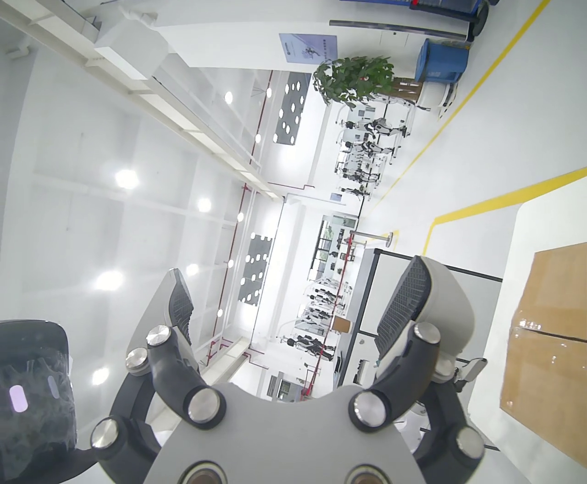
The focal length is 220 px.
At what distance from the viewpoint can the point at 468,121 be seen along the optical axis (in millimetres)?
2250

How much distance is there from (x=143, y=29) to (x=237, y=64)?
139.3 centimetres

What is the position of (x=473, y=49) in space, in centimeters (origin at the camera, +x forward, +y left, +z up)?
(244.0, -230.0, 241.8)

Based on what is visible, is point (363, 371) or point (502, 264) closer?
point (363, 371)

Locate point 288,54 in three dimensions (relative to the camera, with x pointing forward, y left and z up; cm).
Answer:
(302.5, -1.5, 271.1)

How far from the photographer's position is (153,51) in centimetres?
314.6

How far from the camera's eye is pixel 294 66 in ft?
10.64

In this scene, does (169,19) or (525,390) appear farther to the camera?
(169,19)

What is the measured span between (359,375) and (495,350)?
0.53m

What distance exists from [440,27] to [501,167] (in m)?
2.23

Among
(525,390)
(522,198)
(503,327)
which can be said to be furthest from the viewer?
(522,198)

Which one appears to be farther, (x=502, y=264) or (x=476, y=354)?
(x=502, y=264)

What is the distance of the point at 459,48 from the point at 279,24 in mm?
2318

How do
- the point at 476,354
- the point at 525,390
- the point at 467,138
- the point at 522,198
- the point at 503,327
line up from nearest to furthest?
the point at 525,390 → the point at 503,327 → the point at 476,354 → the point at 522,198 → the point at 467,138

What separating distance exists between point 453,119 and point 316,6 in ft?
7.11

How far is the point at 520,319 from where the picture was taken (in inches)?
12.30

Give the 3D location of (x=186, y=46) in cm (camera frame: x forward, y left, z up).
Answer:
(321.9, 154.9, 306.8)

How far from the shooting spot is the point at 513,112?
1526mm

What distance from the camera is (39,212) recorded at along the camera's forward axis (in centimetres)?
302.1

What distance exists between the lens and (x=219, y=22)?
269.7 centimetres

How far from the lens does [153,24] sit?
2.90 meters

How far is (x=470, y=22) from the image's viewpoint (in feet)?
7.65

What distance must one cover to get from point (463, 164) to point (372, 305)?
216.8cm
